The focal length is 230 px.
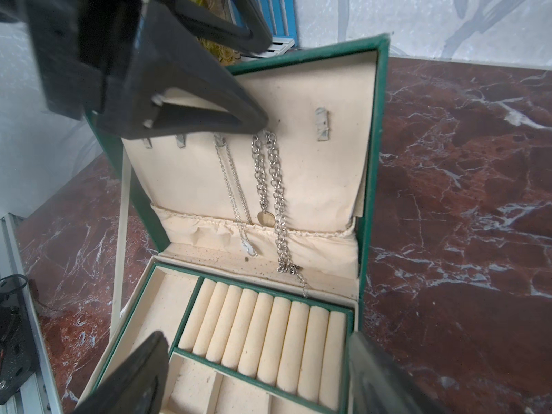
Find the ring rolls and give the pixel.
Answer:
(292, 341)

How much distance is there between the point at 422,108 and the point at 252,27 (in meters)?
0.326

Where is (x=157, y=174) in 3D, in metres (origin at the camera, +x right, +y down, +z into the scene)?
(-0.119, -0.031, 0.223)

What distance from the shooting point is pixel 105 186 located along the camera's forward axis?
46.1cm

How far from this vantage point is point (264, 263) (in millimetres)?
238

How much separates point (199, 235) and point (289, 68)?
0.185 meters

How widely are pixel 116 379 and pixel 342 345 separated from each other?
164mm

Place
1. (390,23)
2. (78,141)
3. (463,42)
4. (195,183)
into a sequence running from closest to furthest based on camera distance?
(195,183), (463,42), (390,23), (78,141)

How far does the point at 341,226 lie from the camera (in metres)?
0.184

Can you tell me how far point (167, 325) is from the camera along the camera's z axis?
0.741 ft

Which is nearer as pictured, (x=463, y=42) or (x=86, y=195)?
(x=463, y=42)

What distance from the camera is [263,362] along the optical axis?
0.189 metres

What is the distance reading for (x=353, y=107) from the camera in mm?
138

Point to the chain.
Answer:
(279, 200)

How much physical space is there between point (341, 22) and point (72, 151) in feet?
2.279

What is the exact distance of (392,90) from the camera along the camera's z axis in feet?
1.336

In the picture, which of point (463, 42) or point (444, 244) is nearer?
point (444, 244)

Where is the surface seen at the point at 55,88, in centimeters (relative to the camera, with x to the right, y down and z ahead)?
(-9.0, -4.5, 8.7)

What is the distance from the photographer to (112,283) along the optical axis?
330 mm
